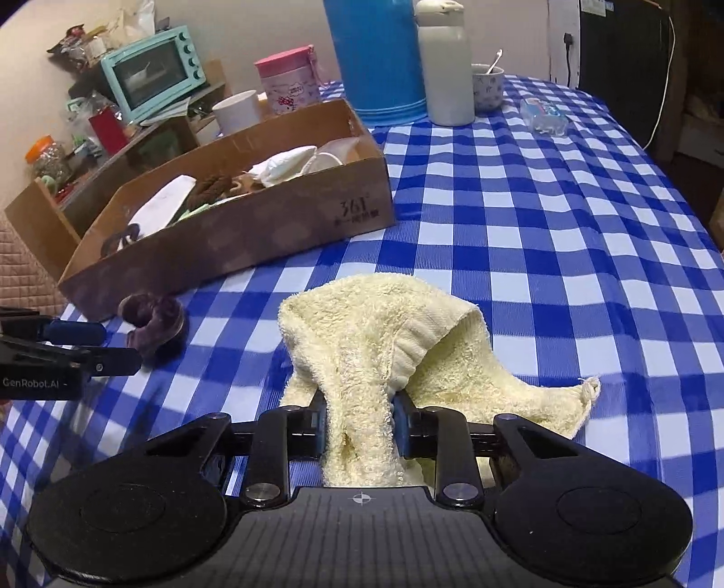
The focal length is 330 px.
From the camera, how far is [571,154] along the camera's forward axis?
31.8 cm

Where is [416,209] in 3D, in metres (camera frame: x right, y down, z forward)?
(0.049, -0.093, 0.291)

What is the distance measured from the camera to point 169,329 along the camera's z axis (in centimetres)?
22.5

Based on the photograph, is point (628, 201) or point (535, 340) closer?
point (535, 340)

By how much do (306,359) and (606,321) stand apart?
19.2 cm

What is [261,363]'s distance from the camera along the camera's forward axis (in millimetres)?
217

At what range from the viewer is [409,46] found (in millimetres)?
356

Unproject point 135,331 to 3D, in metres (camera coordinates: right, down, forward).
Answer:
(-0.172, 0.014, 0.217)

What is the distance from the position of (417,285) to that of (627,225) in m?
0.248

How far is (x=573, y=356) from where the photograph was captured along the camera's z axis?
176 mm

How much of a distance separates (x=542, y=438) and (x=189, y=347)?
0.803ft

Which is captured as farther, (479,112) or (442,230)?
(479,112)

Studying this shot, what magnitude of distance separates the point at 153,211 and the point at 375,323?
0.329 metres

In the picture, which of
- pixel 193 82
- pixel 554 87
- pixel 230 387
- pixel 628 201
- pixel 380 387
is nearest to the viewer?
pixel 380 387

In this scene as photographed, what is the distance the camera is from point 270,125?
373 millimetres

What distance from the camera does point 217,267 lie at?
0.272 m

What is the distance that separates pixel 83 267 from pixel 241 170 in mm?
243

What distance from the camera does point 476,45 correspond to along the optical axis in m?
0.814

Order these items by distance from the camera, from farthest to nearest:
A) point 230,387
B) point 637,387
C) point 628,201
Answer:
point 628,201, point 230,387, point 637,387

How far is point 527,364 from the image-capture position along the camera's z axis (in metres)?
0.181

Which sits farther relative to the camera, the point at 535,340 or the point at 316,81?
the point at 316,81

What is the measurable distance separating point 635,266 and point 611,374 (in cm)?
11.2

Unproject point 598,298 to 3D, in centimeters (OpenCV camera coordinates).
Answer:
(16.7, -1.0, 19.5)
